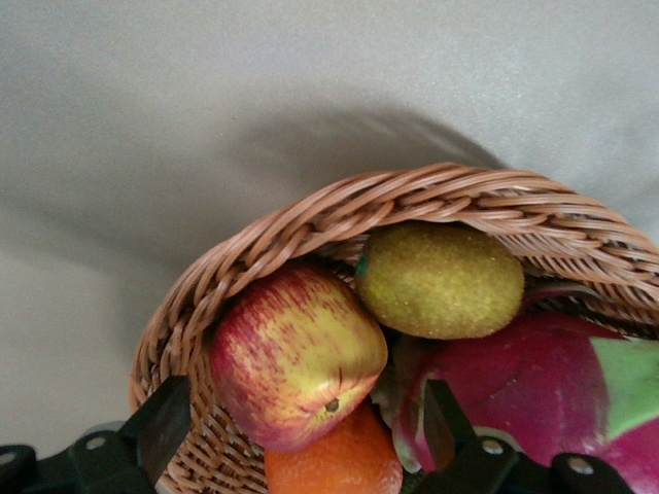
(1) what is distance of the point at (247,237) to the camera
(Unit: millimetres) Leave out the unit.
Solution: 131
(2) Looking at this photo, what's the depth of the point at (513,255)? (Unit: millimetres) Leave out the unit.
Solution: 153
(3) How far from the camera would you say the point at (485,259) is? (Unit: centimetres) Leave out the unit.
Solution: 14.3
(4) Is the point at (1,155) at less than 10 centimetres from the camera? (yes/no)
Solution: no
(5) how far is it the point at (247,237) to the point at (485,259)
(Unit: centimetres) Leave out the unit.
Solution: 8.4
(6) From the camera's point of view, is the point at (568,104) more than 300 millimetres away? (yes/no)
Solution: no
